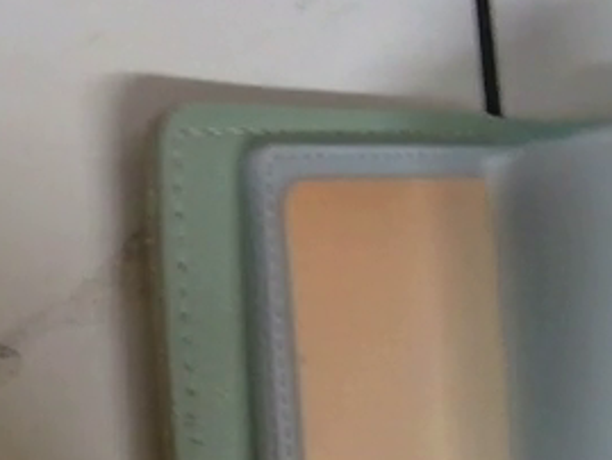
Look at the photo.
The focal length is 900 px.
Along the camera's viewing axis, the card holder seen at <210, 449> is 0.106 m out.
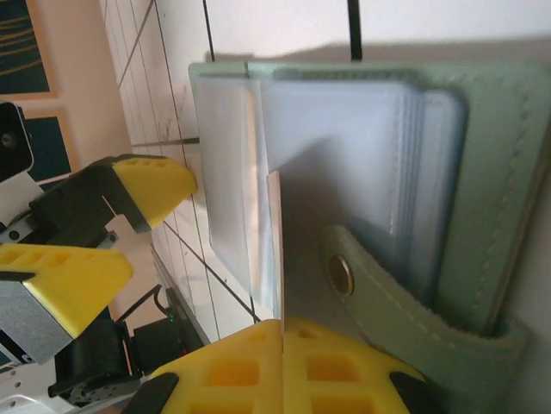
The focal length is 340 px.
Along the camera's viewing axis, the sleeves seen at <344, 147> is 0.076 m out.
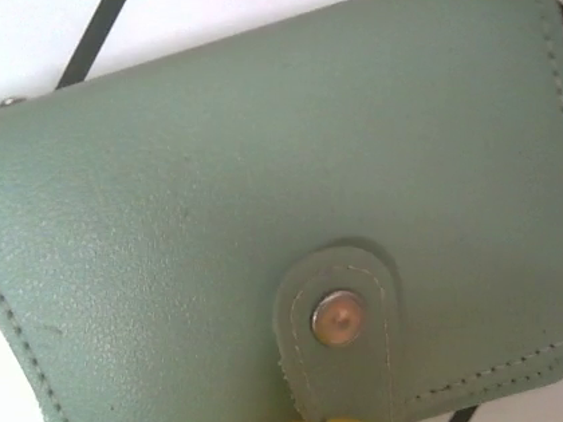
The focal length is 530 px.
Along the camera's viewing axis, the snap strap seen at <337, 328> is 0.086 m out.
